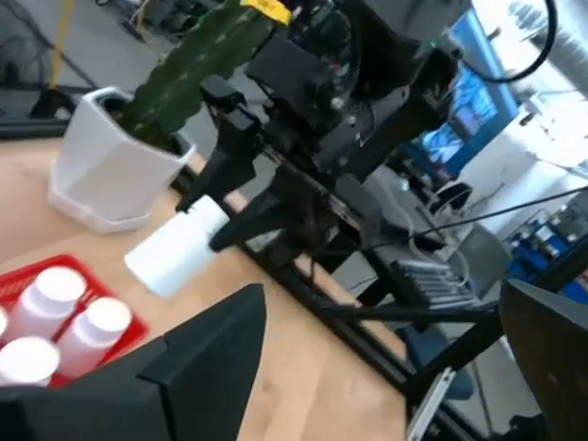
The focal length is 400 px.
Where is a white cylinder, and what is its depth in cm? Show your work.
Location: (99, 325)
Endpoints: (73, 322), (107, 351)
Apparent size = sqrt((107 - 73)^2 + (351 - 322)^2) = 45 px
Real size ≈ 3.8 cm
Depth = focal length * real size / apparent size = 400 * 3.8 / 45 = 33.8 cm
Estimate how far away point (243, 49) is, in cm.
45.3
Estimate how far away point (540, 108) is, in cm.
501.1
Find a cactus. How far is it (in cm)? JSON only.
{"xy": [219, 44], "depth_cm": 44.3}
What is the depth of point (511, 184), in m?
5.319
